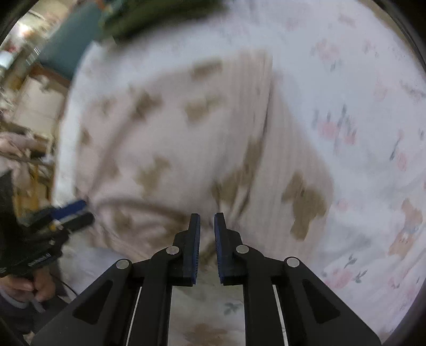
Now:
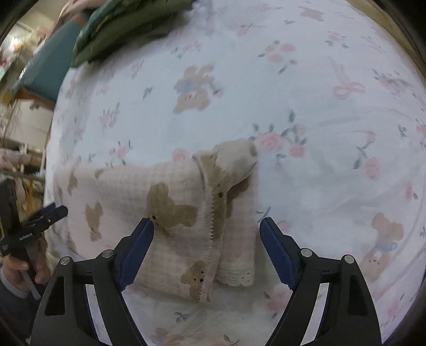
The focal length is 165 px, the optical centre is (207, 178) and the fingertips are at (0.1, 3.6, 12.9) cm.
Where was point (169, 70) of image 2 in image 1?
[221, 50]
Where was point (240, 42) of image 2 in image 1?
[290, 34]
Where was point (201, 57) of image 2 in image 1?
[254, 42]
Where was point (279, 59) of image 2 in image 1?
[329, 58]
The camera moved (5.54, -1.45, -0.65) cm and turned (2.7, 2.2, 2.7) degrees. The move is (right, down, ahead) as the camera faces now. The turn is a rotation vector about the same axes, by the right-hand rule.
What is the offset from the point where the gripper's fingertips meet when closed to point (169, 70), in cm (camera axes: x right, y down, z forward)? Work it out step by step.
Same point in image 1: (221, 50)
Lens distortion: too large to triangulate
Depth by eye ≈ 18.6 cm
Right of the camera ≈ -5.2 cm
Down from the camera ≈ -14.7 cm
Offset = (right, down, depth) − fingertips = (-5.2, -14.7, 18.6) − (0.1, 3.6, 12.9) = (-5.3, -18.3, 5.7) cm
Is that point where the fingertips would close? no
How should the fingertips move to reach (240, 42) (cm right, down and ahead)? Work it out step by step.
Same point in image 1: (290, 34)
Lens distortion: too large to triangulate
Depth by eye ≈ 15.8 cm
Right of the camera ≈ 4.3 cm
Down from the camera ≈ -18.0 cm
Offset = (right, down, depth) − fingertips = (4.3, -18.0, 15.8) − (0.1, 3.6, 12.9) = (4.2, -21.6, 2.9) cm
Is that point where the fingertips would close? no
